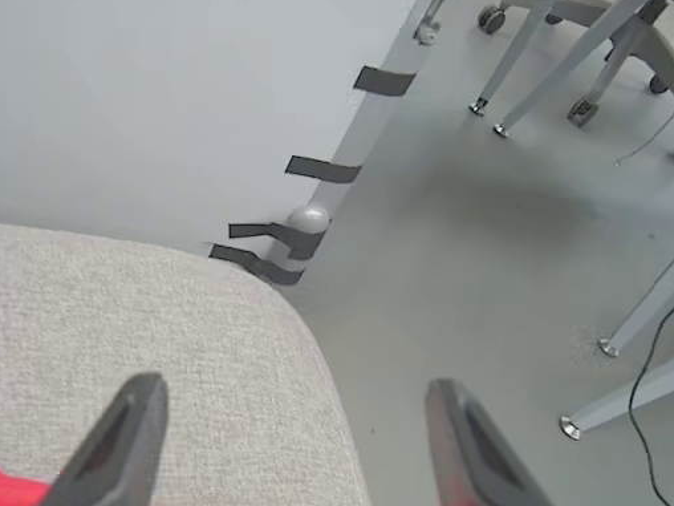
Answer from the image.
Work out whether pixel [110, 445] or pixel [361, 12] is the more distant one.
pixel [361, 12]
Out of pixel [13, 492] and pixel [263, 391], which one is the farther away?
pixel [263, 391]
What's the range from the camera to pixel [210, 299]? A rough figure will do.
0.37 m
